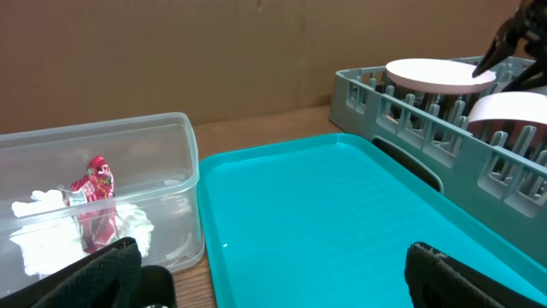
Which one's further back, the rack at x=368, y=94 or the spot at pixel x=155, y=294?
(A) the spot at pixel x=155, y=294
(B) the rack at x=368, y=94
B
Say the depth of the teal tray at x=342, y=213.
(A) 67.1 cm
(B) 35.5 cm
B
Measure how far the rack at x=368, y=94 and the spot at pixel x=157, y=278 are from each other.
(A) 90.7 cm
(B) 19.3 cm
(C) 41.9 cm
C
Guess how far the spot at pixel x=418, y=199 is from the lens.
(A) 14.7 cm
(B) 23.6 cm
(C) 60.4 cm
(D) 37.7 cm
D
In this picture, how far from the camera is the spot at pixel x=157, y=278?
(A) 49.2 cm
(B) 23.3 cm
B
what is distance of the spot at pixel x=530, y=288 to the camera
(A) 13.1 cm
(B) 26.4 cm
B
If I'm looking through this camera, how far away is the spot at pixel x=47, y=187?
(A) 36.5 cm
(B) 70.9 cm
A
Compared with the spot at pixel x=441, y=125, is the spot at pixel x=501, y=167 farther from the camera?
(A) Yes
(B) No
B
